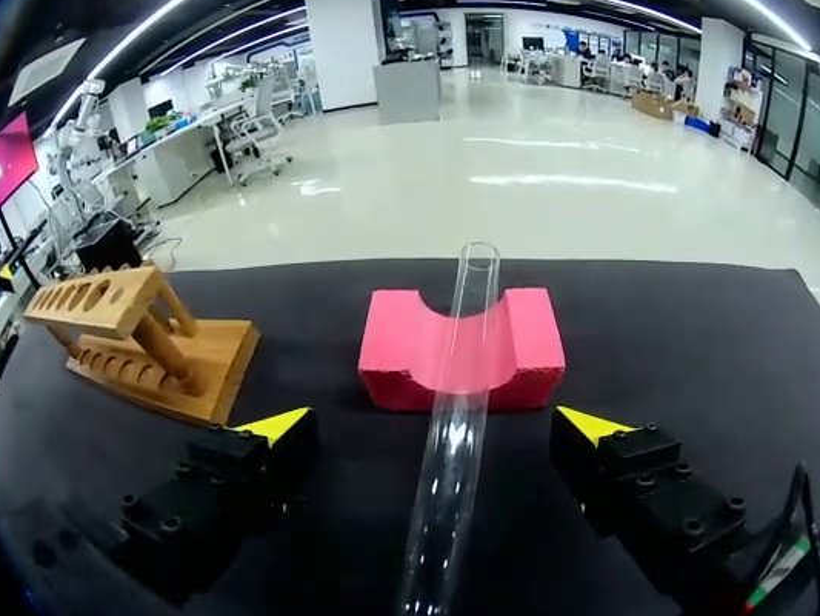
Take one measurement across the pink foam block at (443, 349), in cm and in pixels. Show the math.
Physical size ~ 7.9 cm
Opposite edges: (362, 349), (562, 349)
Size in the image = 562 - 362 = 200 px
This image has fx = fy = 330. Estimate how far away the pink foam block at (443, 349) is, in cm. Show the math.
Distance = focal length * physical size / size in the image = 330 * 7.9 / 200 = 13.0 cm
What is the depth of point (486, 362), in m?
0.133
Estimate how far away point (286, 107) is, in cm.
401.0
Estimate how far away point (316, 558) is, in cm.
9.3
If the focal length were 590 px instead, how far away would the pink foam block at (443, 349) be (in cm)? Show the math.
Distance = focal length * physical size / size in the image = 590 * 7.9 / 200 = 23.3 cm
